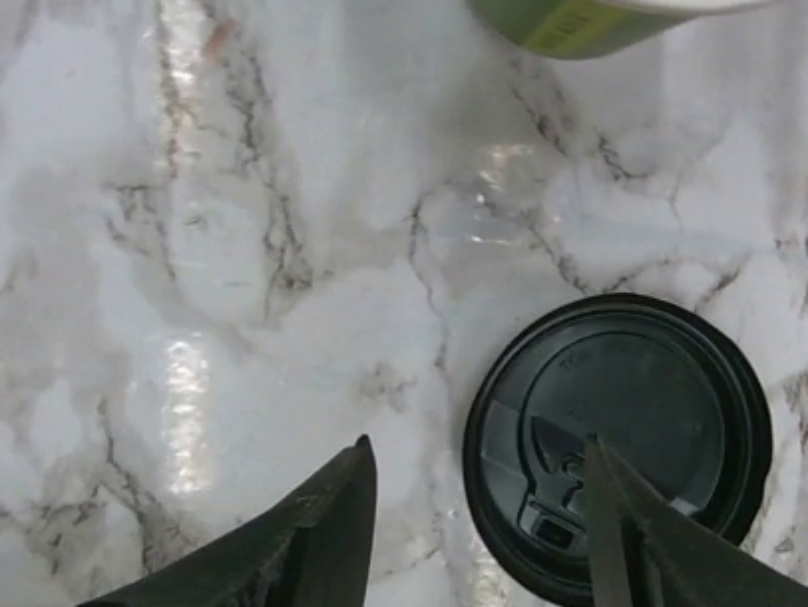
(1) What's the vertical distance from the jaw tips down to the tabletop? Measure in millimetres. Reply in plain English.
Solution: The tips are 89 millimeters up.
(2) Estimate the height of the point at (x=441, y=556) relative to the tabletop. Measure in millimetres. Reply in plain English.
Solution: It's 0 millimeters up.
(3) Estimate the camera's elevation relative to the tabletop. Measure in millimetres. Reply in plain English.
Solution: It's 231 millimeters up.
